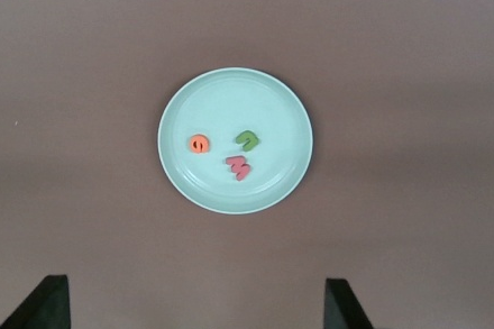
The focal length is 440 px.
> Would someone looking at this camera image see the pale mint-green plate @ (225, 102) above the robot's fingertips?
yes
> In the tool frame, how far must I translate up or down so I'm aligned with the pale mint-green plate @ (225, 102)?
up 0.048 metres
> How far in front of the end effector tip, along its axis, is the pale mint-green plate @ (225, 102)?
0.407 metres
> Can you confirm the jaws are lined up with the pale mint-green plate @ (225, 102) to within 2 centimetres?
no
